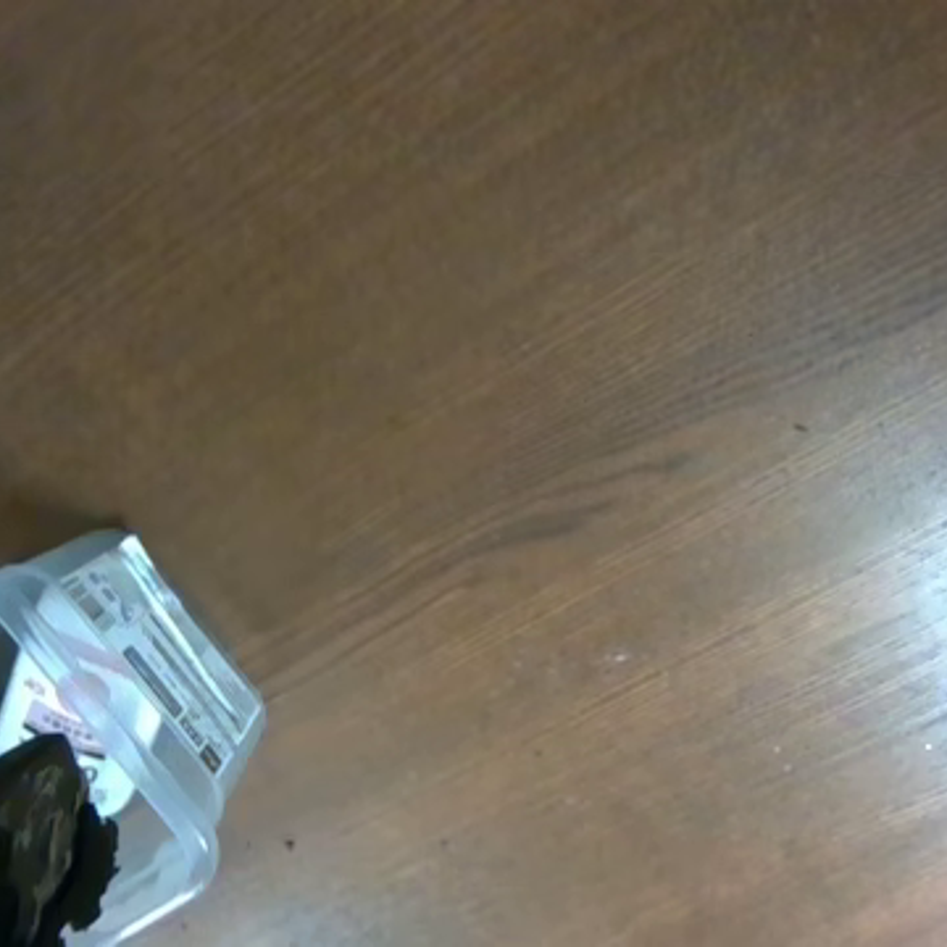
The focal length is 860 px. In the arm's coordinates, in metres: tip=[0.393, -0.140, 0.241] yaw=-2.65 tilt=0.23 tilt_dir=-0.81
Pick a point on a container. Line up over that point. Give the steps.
Container: pixel (82, 608)
Spot straight below the gripper: (534, 430)
Offset right in the picture ≈ -0.157 m
Offset up in the picture ≈ -0.056 m
Picture right, in the arm's axes = (cos(yaw), sin(yaw)) = (cos(-2.65), sin(-2.65)) = (-0.882, -0.472)
Picture up, in the arm's axes = (-sin(yaw), cos(yaw)) = (0.472, -0.882)
Move = offset right · picture right + offset up · picture up = -0.157 · (-0.882, -0.472) + (-0.056) · (0.472, -0.882) = (0.112, 0.123) m
Goal = tip + move = (0.393, -0.140) + (0.112, 0.123) = (0.505, -0.017) m
Length of the move = √(0.112² + 0.123²) = 0.166 m
Lined up before moving (within 0.02 m)? 0.166 ≥ 0.02, so no
